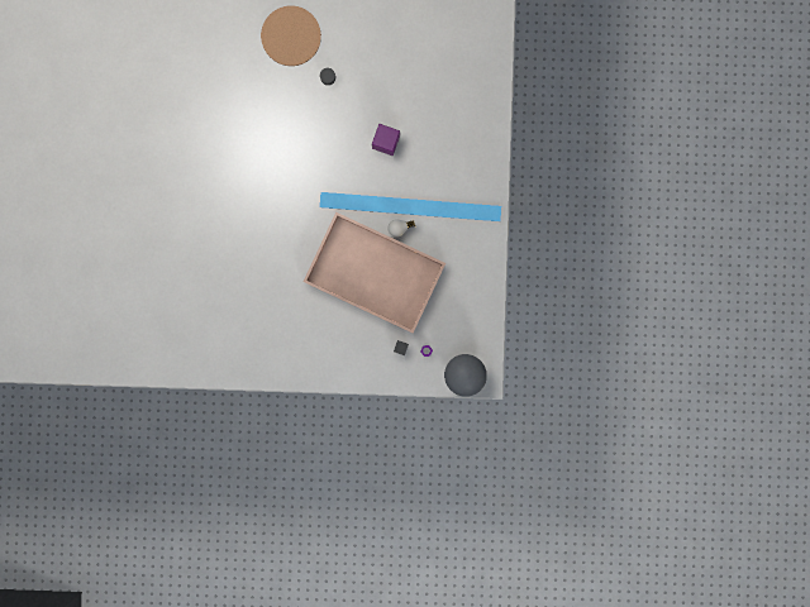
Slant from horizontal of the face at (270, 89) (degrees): 0 deg
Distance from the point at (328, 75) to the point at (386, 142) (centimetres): 14 cm
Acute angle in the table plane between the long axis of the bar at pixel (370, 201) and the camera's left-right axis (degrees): 4 deg
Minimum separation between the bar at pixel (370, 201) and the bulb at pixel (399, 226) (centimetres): 1 cm
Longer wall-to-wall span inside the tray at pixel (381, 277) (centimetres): 17 cm
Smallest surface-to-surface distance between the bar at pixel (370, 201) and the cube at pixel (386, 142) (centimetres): 6 cm
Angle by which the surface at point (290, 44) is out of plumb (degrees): 90 deg
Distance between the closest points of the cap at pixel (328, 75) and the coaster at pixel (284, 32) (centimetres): 3 cm
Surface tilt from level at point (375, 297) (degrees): 0 deg
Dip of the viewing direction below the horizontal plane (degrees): 89 deg
